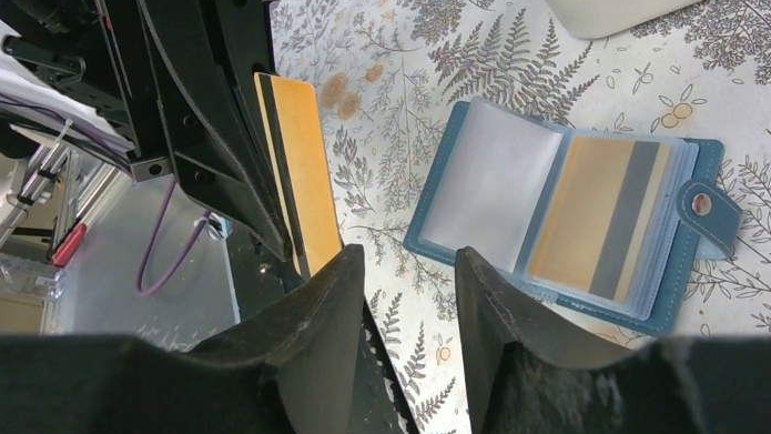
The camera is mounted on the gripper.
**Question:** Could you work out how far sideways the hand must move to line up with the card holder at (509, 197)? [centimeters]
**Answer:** 5.8 cm right

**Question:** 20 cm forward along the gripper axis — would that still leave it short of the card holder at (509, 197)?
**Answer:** No

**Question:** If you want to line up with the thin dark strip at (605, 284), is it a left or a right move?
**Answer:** Right

